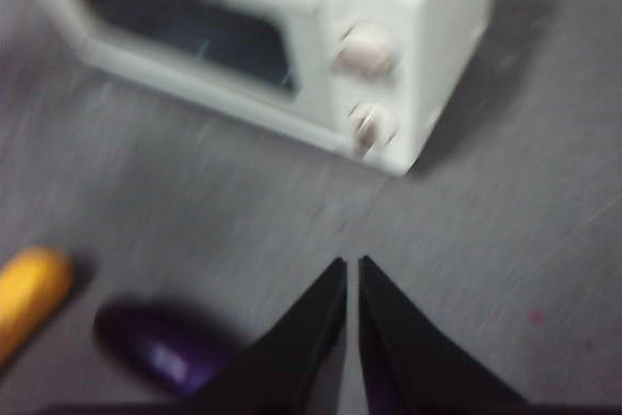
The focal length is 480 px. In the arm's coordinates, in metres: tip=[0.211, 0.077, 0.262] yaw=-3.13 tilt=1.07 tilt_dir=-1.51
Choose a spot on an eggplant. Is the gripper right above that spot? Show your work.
Eggplant: pixel (159, 350)
Where the gripper would land: below the image
Gap right in the image ≈ -0.138 m
Gap up in the image ≈ 0.049 m
Image right, in the arm's axes = (cos(yaw), sin(yaw)) = (cos(-3.13), sin(-3.13)) = (-1.000, -0.012)
Image up, in the arm's axes = (-sin(yaw), cos(yaw)) = (0.012, -1.000)
Move = gap right × image right + gap up × image up = -0.138 × (-1.000, -0.012) + 0.049 × (0.012, -1.000) = (0.139, -0.047) m
Target = tip + move = (0.211, 0.077) + (0.139, -0.047) = (0.350, 0.030) m
Distance to move = √(0.139² + (-0.047)²) = 0.147 m
Lined up (within 0.02 m)? 0.147 ≥ 0.02, so no
